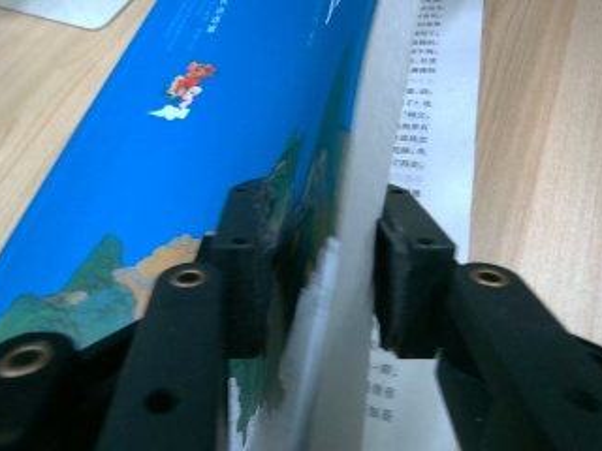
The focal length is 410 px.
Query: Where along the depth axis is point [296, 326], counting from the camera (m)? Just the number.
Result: 0.082
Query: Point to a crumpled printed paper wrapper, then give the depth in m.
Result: Crumpled printed paper wrapper not found.
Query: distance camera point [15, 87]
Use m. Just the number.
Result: 0.248
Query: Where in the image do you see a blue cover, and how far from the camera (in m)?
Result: [174, 141], 0.199 meters
